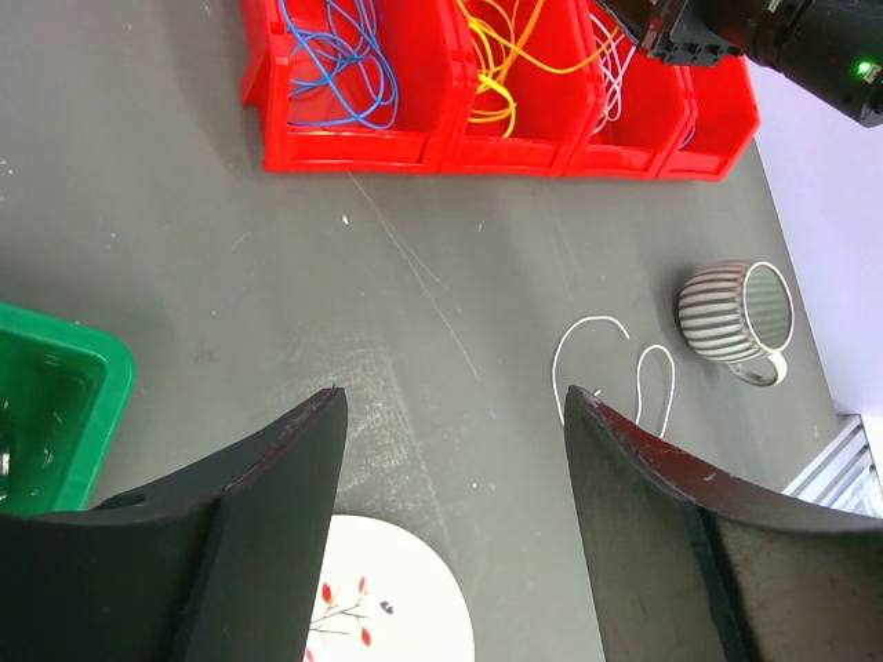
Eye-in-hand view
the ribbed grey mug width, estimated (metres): 0.110
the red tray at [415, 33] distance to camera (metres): 0.358
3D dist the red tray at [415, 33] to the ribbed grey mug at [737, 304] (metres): 0.355
